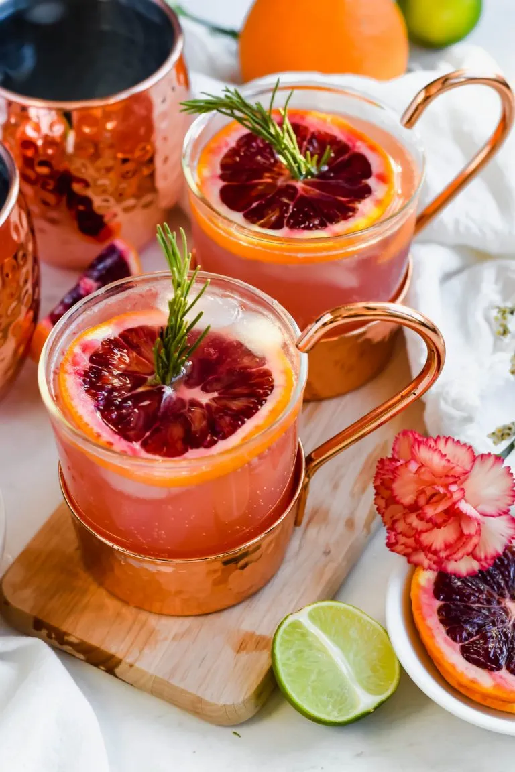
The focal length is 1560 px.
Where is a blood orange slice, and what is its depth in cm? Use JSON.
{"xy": [181, 406], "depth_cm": 48.7}
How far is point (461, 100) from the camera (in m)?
0.642
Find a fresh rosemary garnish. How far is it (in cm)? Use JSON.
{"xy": [178, 311], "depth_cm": 49.0}
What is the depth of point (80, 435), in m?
0.476
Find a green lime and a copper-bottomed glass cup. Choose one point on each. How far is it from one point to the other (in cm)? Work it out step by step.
Green lime: pixel (333, 662), depth: about 50.1 cm
Copper-bottomed glass cup: pixel (214, 489), depth: about 48.0 cm
Offset in the image plane: about 6.8 cm
Depth offset = 50.1 - 48.0 = 2.1 cm
Straight-line distance = sqrt(offset in the image plane^2 + depth offset^2) = sqrt(6.8^2 + 2.1^2) = 7.1 cm
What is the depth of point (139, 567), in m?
0.507
